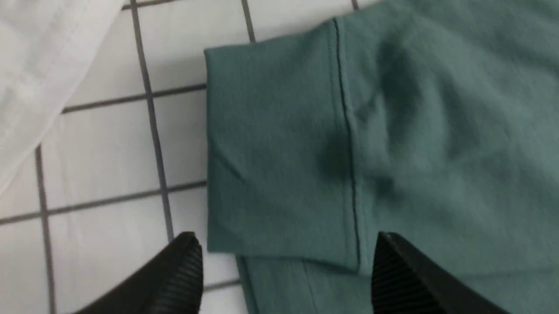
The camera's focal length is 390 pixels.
Query: Depth estimate for the cuff located at x=275, y=165, please. Answer in inches. Round it.
Result: Around 6 in.
Query: farther from camera: point x=409, y=292 or point x=249, y=18?
Result: Point x=249, y=18.
Query: Point x=243, y=135 vs point x=136, y=298: is the first one farther from the camera?
Result: Yes.
